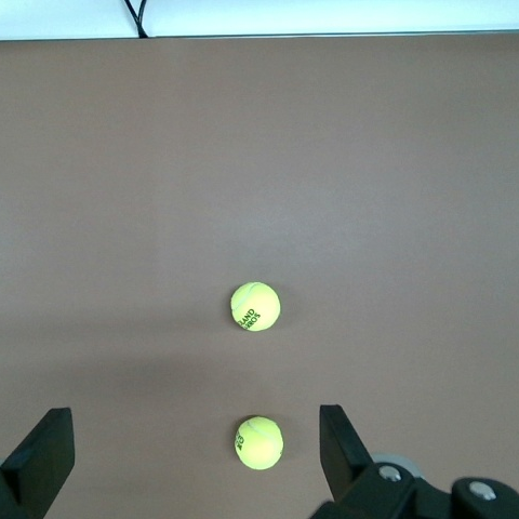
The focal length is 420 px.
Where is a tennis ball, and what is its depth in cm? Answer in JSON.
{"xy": [256, 307], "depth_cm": 56.0}
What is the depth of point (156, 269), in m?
0.614
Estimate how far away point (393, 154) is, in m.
0.612
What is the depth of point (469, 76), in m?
0.612
